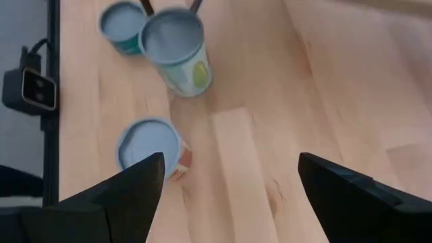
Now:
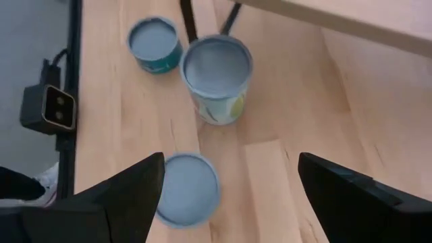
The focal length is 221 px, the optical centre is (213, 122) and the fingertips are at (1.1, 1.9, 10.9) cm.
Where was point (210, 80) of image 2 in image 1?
[169, 50]
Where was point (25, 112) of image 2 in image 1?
[6, 93]
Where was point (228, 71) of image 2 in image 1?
[184, 40]
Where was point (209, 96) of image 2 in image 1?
[165, 62]
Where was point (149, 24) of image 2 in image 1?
[120, 8]
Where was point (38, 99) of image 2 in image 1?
[18, 82]
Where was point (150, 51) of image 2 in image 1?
[121, 32]
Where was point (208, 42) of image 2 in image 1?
[163, 16]
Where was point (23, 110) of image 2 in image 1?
[4, 91]
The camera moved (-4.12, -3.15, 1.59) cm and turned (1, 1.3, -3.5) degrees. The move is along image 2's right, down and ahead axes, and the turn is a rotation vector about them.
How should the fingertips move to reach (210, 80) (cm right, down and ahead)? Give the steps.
Same point in image 1: (169, 50)
Lens distortion: small
Corrected for the turn = (169, 50) rotated by (-1, -1.3, 3.5) degrees = (168, 51)
Disparity in x = 168 - 210 = -42 px
Pixels from centre = 168 - 213 = -45 px
Depth = (focal length * move right - pixels from centre * move ahead) / disparity = (221 * (-4.12) - (-45) * 1.59) / (-42) = (-910.52 - (-71.55)) / (-42) = -838.97 / (-42) = 20.0 cm
Right of the camera = (x - centre x) * depth / focal length = (210 - 213) * 20.0 / 221 = -0.3 cm
Down from the camera = (y - centre y) * depth / focal length = (80 - 122) * 20.0 / 221 = -3.8 cm
Offset = (right, down, depth) - fingertips = (-0.3, -3.8, 20.0) - (1.1, 1.9, 10.9) = (-1.4, -5.7, 9.1) cm
If I closed now, would that point be between the fingertips? no
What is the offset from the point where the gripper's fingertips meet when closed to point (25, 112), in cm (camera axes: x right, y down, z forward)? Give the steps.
Same point in image 1: (6, 93)
Lens distortion: small
Corrected for the turn = (6, 93) rotated by (-1, -1.3, 3.5) degrees = (-1, 83)
Disparity in y = 83 - 112 = -29 px
Pixels from centre = 83 - 122 = -39 px
Depth = (focal length * move down - pixels from centre * move ahead) / disparity = (221 * (-3.15) - (-39) * 1.59) / (-29) = (-696.15 - (-62.01)) / (-29) = -634.14 / (-29) = 21.9 cm
Right of the camera ≈ -18.8 cm
Down from the camera ≈ -1.1 cm
Offset = (right, down, depth) - fingertips = (-18.8, -1.1, 21.9) - (1.1, 1.9, 10.9) = (-19.9, -3.0, 11.0) cm
If I closed now, would that point be between the fingertips? no
